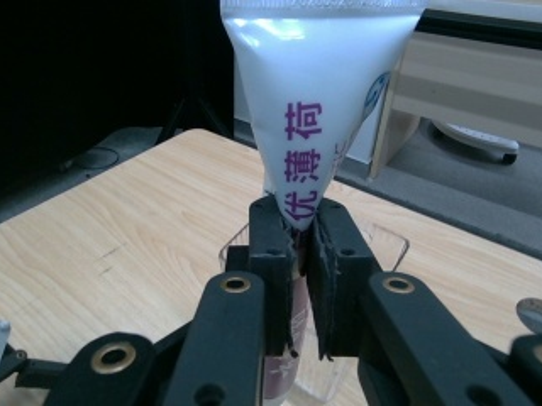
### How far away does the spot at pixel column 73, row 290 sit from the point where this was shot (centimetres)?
36.5 cm or so.

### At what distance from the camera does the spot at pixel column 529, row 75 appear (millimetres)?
I'd say 1134 mm.

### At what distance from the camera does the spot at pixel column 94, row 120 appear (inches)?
About 62.3 in.

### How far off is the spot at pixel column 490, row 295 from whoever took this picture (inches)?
Looks like 14.8 in.

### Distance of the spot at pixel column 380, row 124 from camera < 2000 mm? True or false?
true

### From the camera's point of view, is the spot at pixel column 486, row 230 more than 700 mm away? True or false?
true

